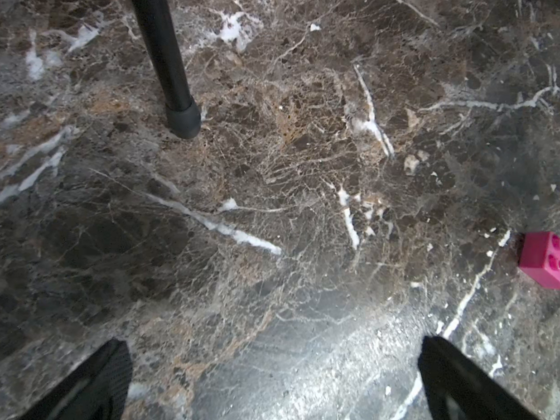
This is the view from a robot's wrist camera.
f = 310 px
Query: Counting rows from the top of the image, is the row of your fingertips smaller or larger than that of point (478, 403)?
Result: smaller
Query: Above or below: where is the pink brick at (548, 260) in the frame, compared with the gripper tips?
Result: above
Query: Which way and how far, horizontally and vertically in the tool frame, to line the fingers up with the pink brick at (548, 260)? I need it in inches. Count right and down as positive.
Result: 8.4, 2.8
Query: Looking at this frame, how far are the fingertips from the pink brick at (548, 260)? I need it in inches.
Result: 10.1
